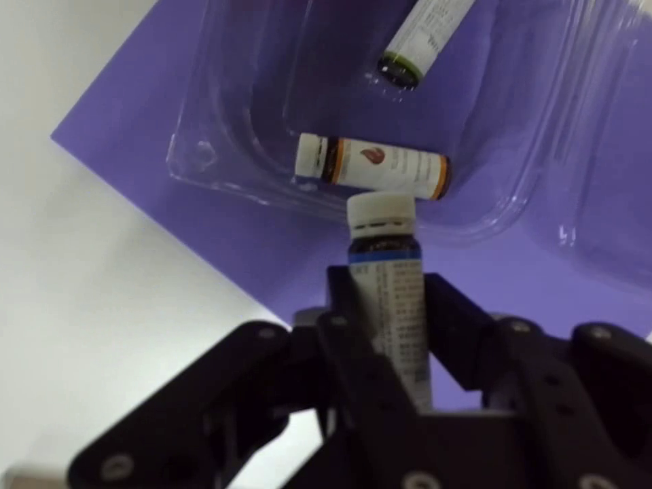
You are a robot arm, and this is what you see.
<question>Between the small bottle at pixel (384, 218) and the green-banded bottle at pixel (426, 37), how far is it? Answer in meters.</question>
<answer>Just about 0.13 m.</answer>
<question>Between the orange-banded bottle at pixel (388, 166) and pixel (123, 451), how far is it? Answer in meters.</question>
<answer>Just about 0.20 m.</answer>
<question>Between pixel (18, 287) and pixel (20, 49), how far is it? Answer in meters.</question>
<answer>Just about 0.12 m.</answer>
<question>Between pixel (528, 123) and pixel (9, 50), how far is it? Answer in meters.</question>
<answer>Just about 0.28 m.</answer>
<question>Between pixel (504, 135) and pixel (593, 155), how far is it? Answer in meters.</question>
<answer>Just about 0.05 m.</answer>
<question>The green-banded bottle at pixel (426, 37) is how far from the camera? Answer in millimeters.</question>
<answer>252 mm, roughly.</answer>
